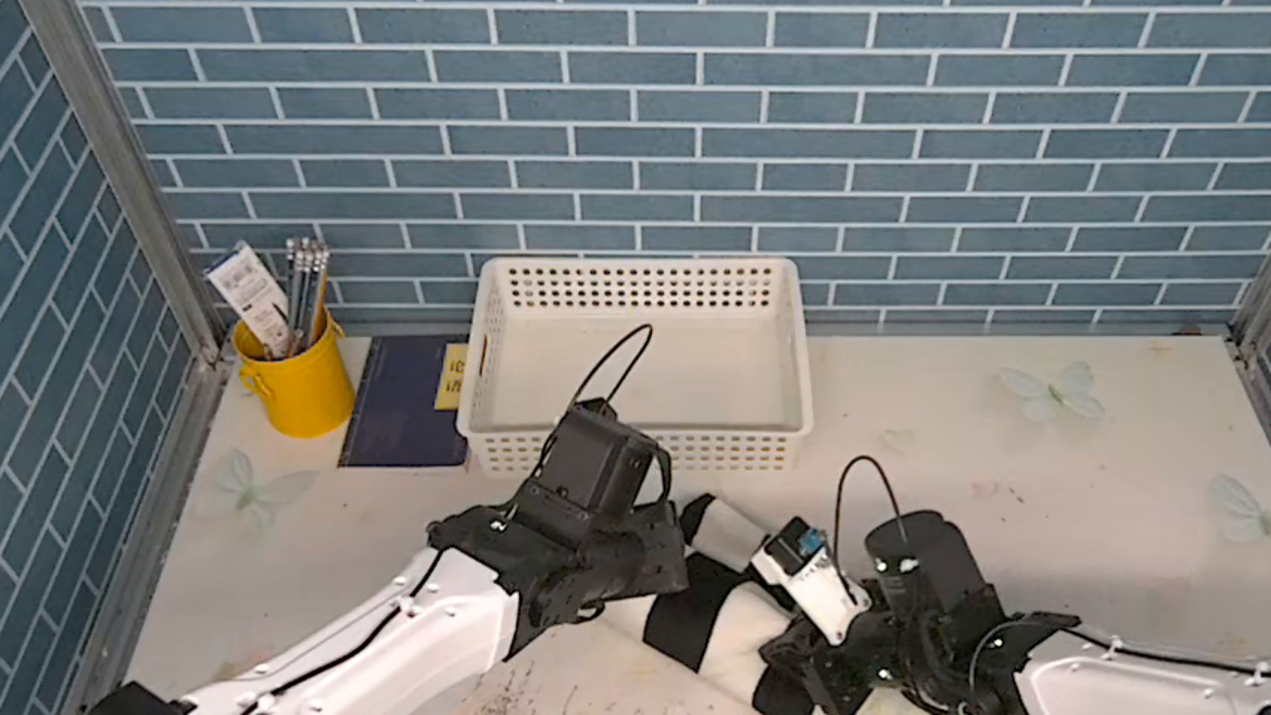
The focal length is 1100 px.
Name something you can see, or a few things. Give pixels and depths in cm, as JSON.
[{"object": "pens in cup", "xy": [309, 260], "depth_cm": 104.7}, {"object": "dark blue notebook", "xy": [394, 418], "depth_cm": 113.8}, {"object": "white paper tag in cup", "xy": [243, 281], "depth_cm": 105.4}, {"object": "yellow pen cup", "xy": [306, 390], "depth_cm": 107.9}]
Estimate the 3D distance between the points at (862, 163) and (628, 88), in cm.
24.5
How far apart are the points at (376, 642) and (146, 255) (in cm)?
78.7
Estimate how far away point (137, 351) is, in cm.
113.1
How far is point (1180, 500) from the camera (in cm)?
109.9
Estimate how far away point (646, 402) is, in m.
1.173
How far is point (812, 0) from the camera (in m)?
0.963
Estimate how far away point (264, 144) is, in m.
1.076
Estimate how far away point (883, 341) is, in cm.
125.7
